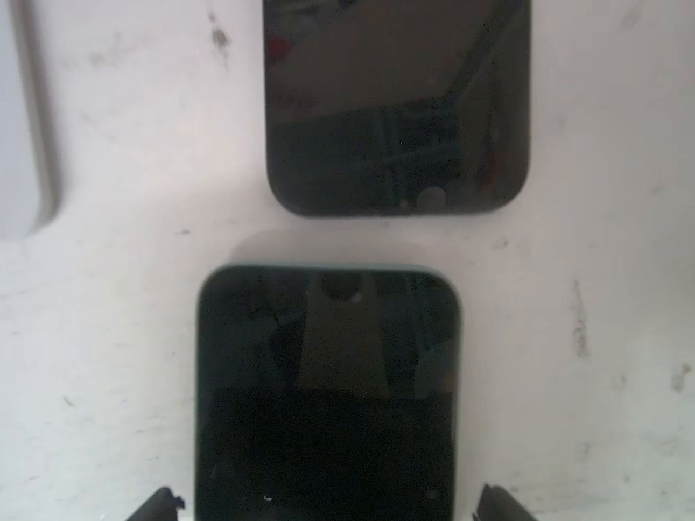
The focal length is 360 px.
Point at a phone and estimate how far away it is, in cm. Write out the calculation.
Pixel: (324, 488)
Edge pixels: (196, 445), (454, 451)
Span in pixels = √((454 - 196)² + (451 - 445)²) = 258 px
True span ≈ 7.1 cm
Distance = focal length · true span / span in pixels = 360 · 7.1 / 258 = 9.9 cm
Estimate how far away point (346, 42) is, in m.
0.099
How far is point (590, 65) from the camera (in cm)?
10.4
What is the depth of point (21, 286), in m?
0.108
